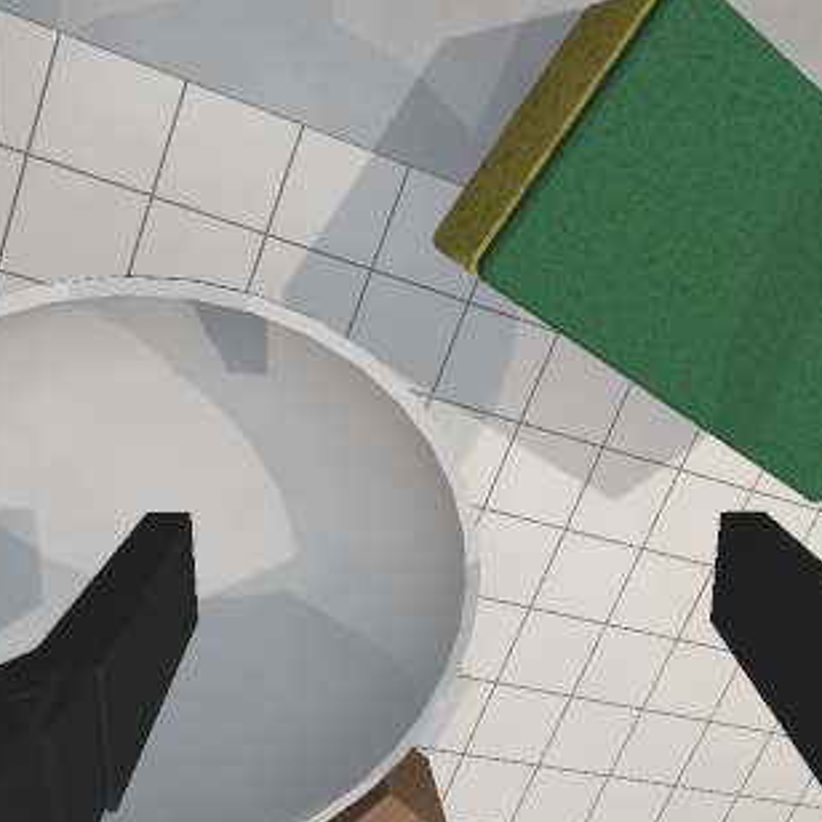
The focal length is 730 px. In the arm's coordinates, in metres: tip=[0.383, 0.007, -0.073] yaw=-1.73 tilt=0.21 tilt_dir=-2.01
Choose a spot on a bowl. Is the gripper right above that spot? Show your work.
Bowl: at (52, 476)
Going straight down, the gripper lands at: (422, 498)
Gap right in the picture ~ -0.080 m
Gap up in the picture ~ 0.003 m
Picture right, in the arm's axes = (cos(yaw), sin(yaw)) = (cos(-1.73), sin(-1.73)) = (-0.159, -0.987)
Picture up, in the arm's axes = (-sin(yaw), cos(yaw)) = (0.987, -0.159)
Move = gap right * picture right + gap up * picture up = -0.080 * (-0.159, -0.987) + 0.003 * (0.987, -0.159) = (0.016, 0.078) m
New position = tip + move = (0.383, 0.007) + (0.016, 0.078) = (0.399, 0.085) m
Length of the move = sqrt(0.016**2 + 0.078**2) = 0.080 m
Lined up (within 0.02 m)? 0.080 >= 0.02, so no
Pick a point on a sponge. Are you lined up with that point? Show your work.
Sponge: at (719, 233)
Going straight down, the gripper lands at: (422, 498)
Gap right in the picture ~ 0.053 m
Gap up in the picture ~ 0.058 m
Picture right, in the arm's axes = (cos(yaw), sin(yaw)) = (cos(-1.73), sin(-1.73)) = (-0.159, -0.987)
Picture up, in the arm's axes = (-sin(yaw), cos(yaw)) = (0.987, -0.159)
Move = gap right * picture right + gap up * picture up = 0.053 * (-0.159, -0.987) + 0.058 * (0.987, -0.159) = (0.049, -0.062) m
New position = tip + move = (0.383, 0.007) + (0.049, -0.062) = (0.432, -0.055) m
Length of the move = sqrt(0.049**2 + (-0.062)**2) = 0.079 m
Lined up (within 0.02 m)? 0.079 >= 0.02, so no
